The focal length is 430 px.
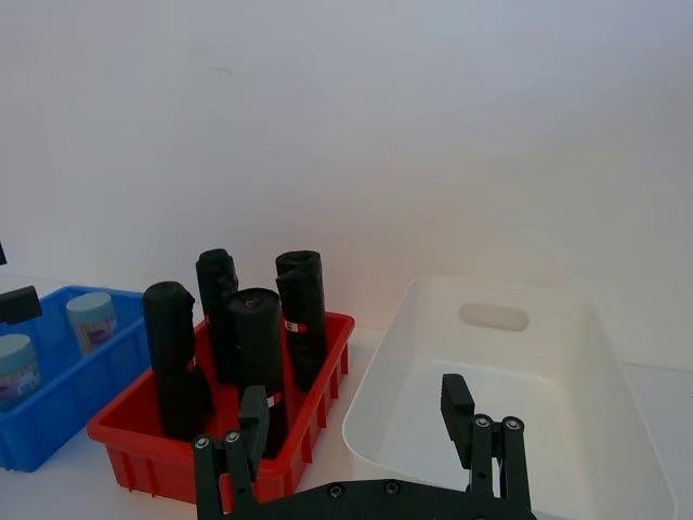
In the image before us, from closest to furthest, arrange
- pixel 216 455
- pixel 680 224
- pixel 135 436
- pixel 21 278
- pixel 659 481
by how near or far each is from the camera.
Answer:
pixel 216 455, pixel 659 481, pixel 135 436, pixel 680 224, pixel 21 278

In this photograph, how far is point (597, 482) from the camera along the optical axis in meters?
0.344

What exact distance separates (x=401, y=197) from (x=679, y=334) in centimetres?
36.3

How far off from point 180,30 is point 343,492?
1.945ft

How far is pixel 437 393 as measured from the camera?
0.478 metres

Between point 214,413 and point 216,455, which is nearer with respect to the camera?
point 216,455

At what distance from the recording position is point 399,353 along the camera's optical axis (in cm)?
45.2

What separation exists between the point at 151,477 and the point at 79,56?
22.07 inches

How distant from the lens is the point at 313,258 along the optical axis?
437 mm

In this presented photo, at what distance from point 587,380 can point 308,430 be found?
27.3cm

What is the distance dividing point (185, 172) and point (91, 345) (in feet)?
0.857

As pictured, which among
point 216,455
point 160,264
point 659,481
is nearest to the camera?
point 216,455

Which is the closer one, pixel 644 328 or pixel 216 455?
pixel 216 455

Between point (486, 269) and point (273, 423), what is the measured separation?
318mm

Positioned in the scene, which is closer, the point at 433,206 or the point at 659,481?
the point at 659,481

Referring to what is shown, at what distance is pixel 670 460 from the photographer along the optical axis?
398 millimetres

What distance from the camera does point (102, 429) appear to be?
0.344 m

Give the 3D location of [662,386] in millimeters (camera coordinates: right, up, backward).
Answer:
(367, -146, -488)

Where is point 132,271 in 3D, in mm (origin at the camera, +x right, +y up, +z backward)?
(-356, -18, -712)

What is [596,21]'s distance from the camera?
41.2 centimetres

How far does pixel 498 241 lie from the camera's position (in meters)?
0.518

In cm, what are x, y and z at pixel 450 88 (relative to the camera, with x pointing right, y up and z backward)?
(11.8, 19.2, -47.3)

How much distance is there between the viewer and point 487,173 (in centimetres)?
49.3
